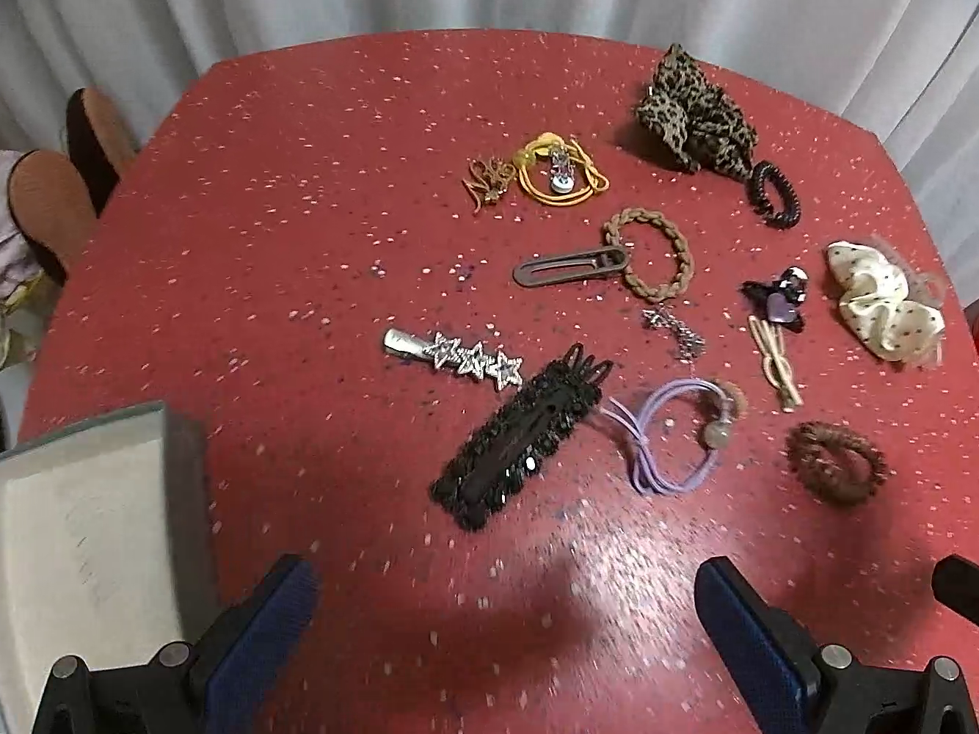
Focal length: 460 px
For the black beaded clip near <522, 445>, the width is 29 mm.
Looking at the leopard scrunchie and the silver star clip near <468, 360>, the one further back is the leopard scrunchie.
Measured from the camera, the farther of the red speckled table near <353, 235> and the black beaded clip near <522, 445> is the red speckled table.
